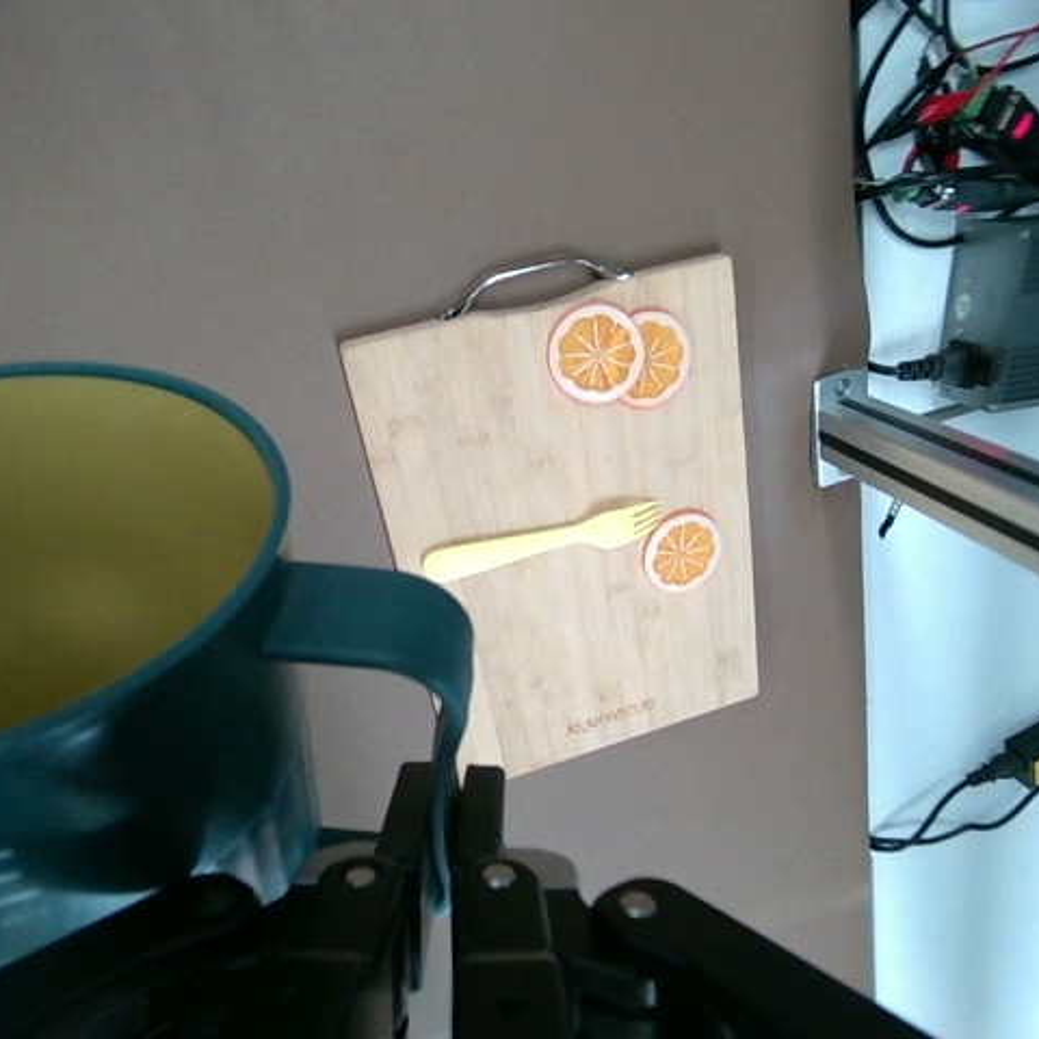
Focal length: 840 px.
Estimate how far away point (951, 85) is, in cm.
51.1
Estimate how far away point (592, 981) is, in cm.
10.8
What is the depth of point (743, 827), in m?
0.718
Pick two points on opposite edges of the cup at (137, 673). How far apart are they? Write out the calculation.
Physical span ≈ 8.1 cm
Edge pixels: (137, 371), (137, 897)
Apparent span = 897 − 371 = 526 px
